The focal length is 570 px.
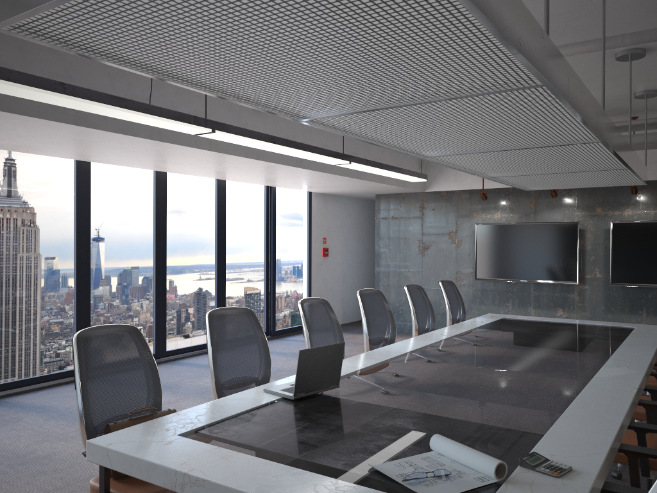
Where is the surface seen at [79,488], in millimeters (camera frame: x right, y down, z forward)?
(-1628, 1582, 3716)

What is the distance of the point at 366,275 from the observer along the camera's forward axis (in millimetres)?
12177

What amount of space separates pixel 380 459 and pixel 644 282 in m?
7.32

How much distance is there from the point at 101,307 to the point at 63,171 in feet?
5.50

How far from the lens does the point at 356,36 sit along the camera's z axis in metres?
1.95

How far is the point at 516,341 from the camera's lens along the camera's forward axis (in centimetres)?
505

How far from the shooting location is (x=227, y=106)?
5973 millimetres

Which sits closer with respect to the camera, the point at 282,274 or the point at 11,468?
the point at 11,468

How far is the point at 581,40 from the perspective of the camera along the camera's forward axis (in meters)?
4.86

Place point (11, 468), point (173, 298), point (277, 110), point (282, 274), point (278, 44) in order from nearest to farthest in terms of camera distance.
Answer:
point (278, 44)
point (277, 110)
point (11, 468)
point (173, 298)
point (282, 274)

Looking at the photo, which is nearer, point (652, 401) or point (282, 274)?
point (652, 401)

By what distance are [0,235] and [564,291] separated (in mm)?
7738

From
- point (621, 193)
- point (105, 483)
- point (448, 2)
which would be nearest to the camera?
point (448, 2)

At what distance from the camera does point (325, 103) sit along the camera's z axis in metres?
2.87

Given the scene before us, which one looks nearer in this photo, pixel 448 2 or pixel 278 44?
pixel 448 2

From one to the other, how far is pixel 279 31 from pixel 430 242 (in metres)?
8.47

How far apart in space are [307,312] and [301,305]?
0.25 ft

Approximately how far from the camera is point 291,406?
2997mm

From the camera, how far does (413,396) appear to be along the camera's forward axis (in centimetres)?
321

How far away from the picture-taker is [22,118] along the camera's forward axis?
169 inches

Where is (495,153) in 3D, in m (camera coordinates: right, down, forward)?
(1.31, -0.73, 4.45)

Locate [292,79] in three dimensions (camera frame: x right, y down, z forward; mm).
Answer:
(-154, -722, 2466)

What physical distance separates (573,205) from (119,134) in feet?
22.4
